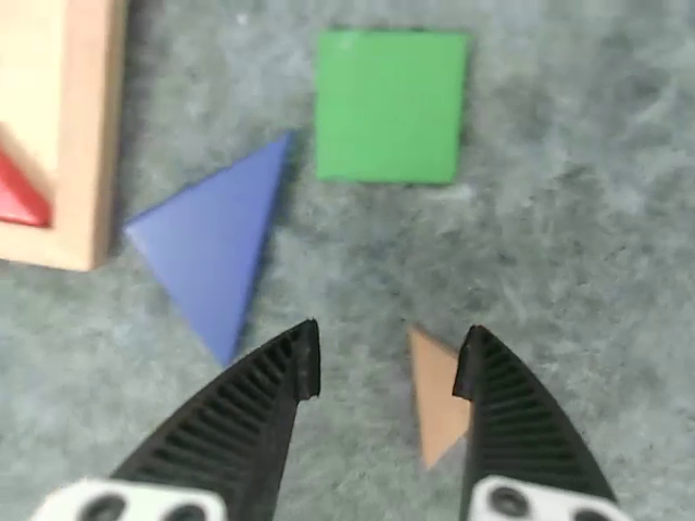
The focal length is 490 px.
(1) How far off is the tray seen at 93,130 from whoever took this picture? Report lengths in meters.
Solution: About 0.122 m.
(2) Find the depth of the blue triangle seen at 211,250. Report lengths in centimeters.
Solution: About 13.5 cm.
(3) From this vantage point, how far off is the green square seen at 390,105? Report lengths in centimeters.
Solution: About 12.5 cm.
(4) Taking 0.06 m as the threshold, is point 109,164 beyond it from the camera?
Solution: Yes.
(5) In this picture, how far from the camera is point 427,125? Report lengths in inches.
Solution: About 5.0 in.
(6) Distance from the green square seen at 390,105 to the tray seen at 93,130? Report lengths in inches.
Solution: About 2.9 in.
